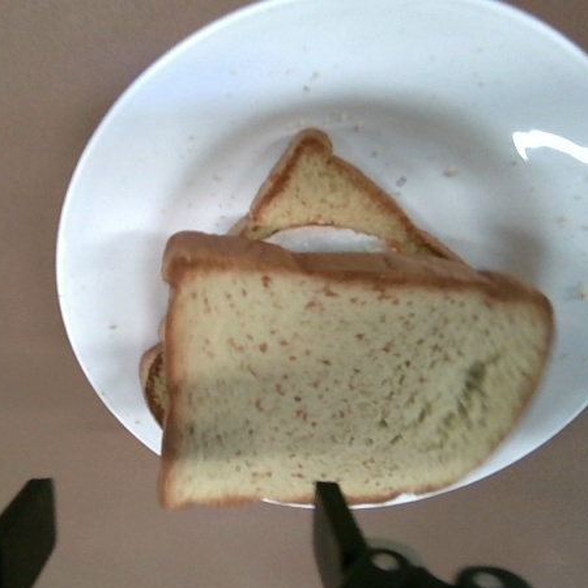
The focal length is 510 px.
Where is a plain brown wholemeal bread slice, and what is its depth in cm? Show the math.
Location: (370, 373)
Edges: (165, 370), (540, 376)
Apparent size = √((540 - 165)² + (376 - 370)²) = 375 px
True size ≈ 13.6 cm
Depth = focal length × true size / apparent size = 510 × 13.6 / 375 = 18.5 cm
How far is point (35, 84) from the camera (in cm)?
19.9
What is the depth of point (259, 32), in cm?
15.2
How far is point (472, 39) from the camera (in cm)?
14.9
